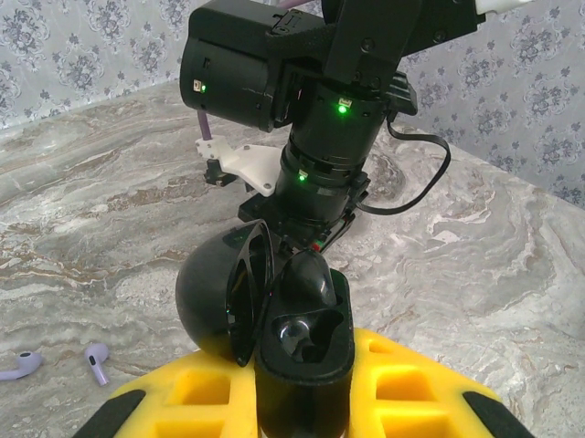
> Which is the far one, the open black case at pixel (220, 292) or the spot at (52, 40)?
The spot at (52, 40)
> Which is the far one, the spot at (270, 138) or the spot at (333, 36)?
The spot at (270, 138)
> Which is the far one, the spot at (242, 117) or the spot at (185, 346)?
The spot at (185, 346)
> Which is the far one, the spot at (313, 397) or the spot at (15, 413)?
The spot at (15, 413)
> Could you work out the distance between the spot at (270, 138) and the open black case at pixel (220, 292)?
0.489 m
